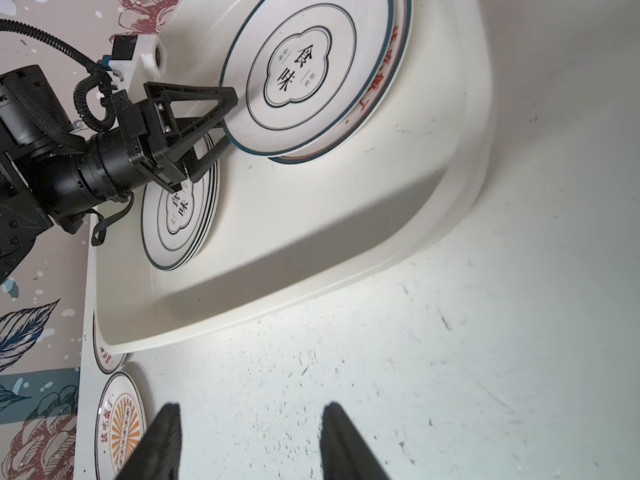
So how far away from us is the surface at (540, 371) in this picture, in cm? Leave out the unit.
21.1
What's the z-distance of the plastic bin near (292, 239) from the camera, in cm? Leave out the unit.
32.1
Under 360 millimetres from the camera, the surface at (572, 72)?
Yes.
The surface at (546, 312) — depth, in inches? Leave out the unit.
8.3
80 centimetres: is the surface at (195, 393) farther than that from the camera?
No.
